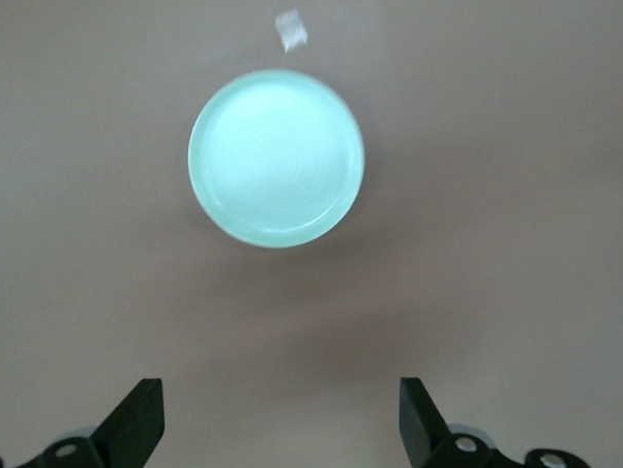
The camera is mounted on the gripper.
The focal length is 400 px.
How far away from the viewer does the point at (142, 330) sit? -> 19 inches
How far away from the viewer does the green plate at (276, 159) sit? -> 17 inches
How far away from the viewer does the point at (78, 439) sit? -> 4 inches
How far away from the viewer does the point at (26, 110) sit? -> 16 inches
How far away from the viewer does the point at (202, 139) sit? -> 16 inches
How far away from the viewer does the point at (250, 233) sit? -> 18 inches
